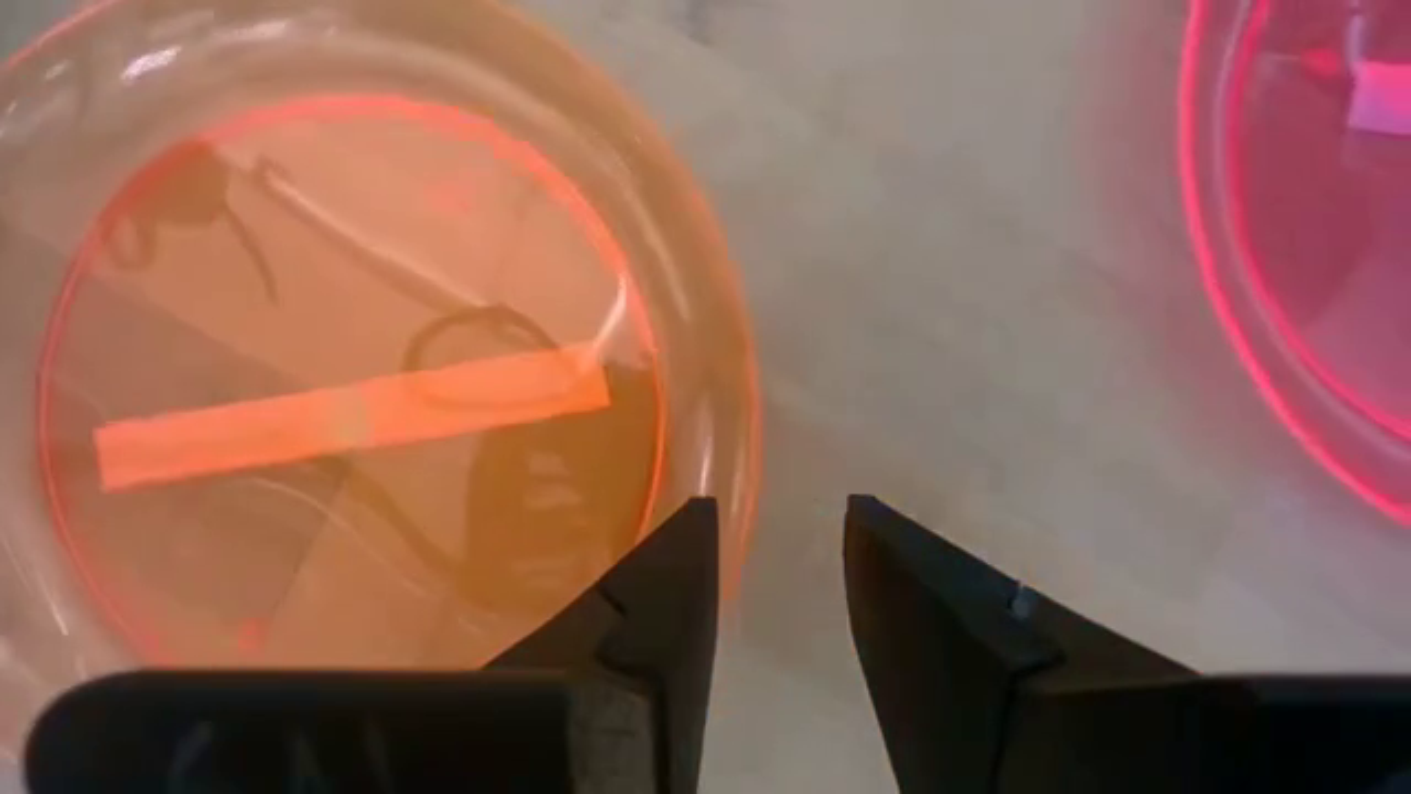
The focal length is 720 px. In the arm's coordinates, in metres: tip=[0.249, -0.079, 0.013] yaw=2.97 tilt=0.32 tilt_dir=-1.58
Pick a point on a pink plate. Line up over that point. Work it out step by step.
Pink plate: pixel (1301, 290)
Where the gripper would land: (771, 497)
Offset right in the picture ≈ 0.095 m
Offset up in the picture ≈ 0.039 m
Picture right, in the arm's axes = (cos(yaw), sin(yaw)) = (cos(2.97), sin(2.97)) = (-0.985, 0.171)
Picture up, in the arm's axes = (-sin(yaw), cos(yaw)) = (-0.171, -0.985)
Move = offset right * picture right + offset up * picture up = 0.095 * (-0.985, 0.171) + 0.039 * (-0.171, -0.985) = (-0.100, -0.022) m
New position = tip + move = (0.249, -0.079) + (-0.100, -0.022) = (0.149, -0.101) m
Distance to move = sqrt((-0.100)^2 + (-0.022)^2) = 0.102 m
Already lined up (within 0.02 m)? 0.102 >= 0.02, so no
